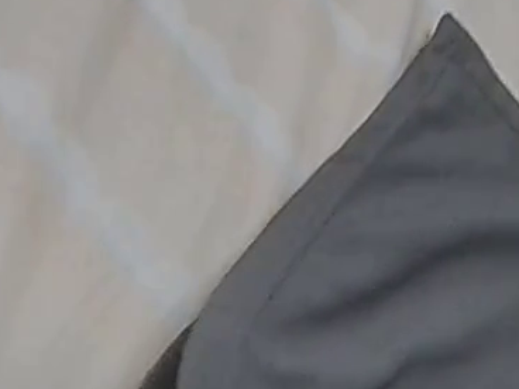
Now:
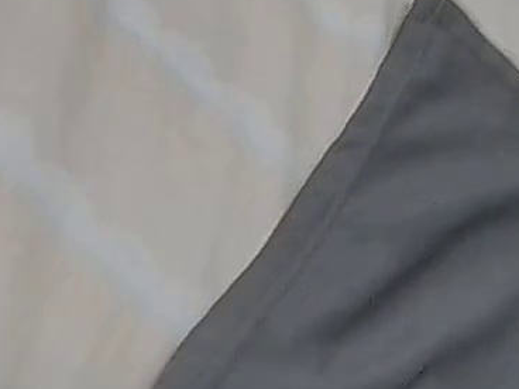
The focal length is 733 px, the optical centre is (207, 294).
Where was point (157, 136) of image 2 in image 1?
[168, 121]
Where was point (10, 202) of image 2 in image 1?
[22, 161]
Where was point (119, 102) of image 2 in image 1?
[138, 84]
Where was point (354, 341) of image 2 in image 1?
[323, 340]
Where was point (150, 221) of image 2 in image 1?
[149, 199]
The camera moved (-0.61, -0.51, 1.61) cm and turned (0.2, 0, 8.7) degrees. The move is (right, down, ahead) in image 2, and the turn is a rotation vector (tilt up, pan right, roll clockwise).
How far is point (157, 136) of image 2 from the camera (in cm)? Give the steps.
In image 1: (168, 121)
Lens distortion: small
With the camera's turn undone = (168, 121) rotated by (-0.2, 0, -8.7) degrees = (143, 132)
Shift in x = 143 - 157 = -14 px
Pixels from centre = 143 - 207 = -64 px
Depth = (focal length * move right - pixels from centre * move ahead) / shift = (733 * (-0.61) - (-64) * 1.61) / (-14) = (-447.13 - (-103.04)) / (-14) = -344.09 / (-14) = 24.6 cm
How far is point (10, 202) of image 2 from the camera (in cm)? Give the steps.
In image 1: (22, 161)
Lens distortion: small
With the camera's turn undone = (22, 161) rotated by (-0.2, 0, -8.7) degrees = (4, 193)
Shift in y = 193 - 202 = -9 px, too small to triangulate
Estimated depth ~ 22.1 cm
